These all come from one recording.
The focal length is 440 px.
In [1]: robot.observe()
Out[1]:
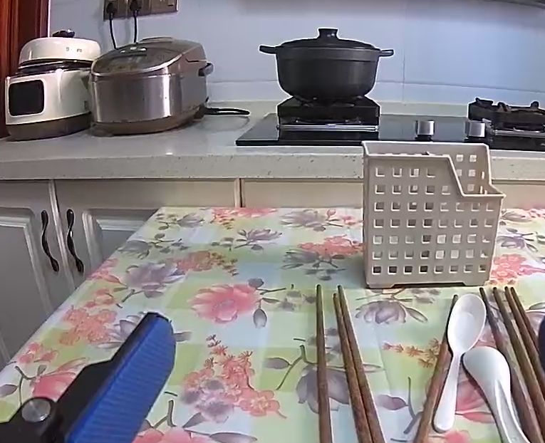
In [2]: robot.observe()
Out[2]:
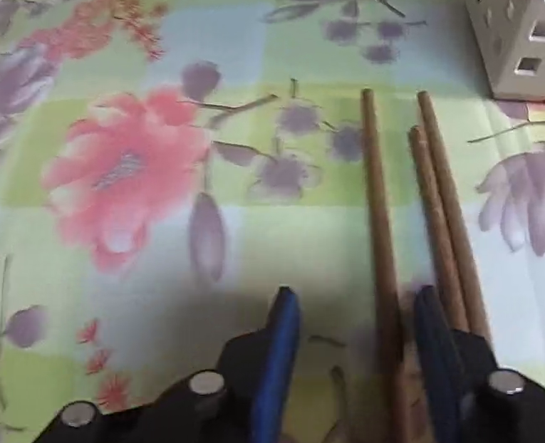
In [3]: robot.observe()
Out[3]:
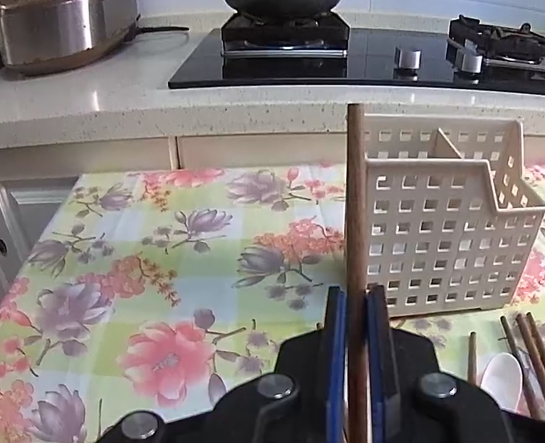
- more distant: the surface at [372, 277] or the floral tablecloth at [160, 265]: the floral tablecloth at [160, 265]
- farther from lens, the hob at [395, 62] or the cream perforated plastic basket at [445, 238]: the hob
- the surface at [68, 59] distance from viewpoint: 27.4 in
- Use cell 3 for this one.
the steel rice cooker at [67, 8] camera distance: 25.2 in
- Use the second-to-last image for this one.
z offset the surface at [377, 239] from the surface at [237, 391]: 2.3 in
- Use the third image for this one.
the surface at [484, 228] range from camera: 11.4 in
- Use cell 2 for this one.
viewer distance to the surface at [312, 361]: 5.0 in
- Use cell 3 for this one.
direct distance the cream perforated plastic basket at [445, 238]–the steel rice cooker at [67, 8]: 27.6 in
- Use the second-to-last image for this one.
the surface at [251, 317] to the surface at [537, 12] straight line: 5.5 in
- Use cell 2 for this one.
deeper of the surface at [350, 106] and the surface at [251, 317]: the surface at [350, 106]
